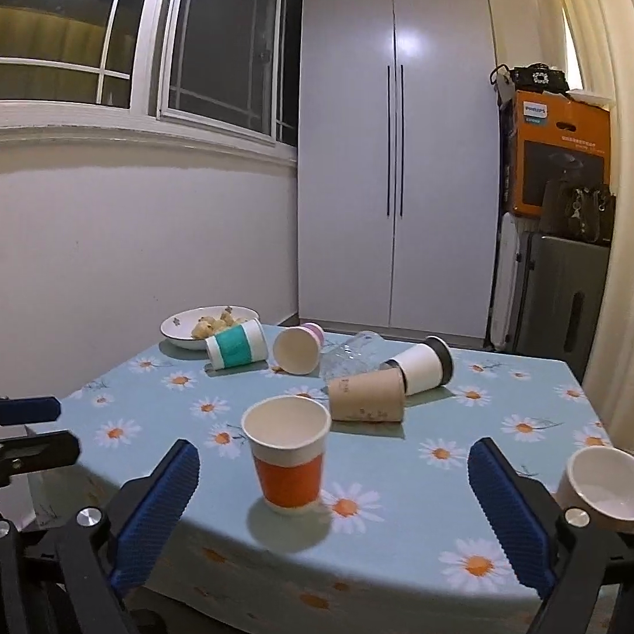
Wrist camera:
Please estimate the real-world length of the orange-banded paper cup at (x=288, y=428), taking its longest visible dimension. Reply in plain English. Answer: Roughly 10.6 cm at its longest.
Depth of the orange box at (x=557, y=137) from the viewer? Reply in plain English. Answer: Maybe 102.5 cm.
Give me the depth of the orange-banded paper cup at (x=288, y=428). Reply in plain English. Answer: It's about 30.3 cm away.
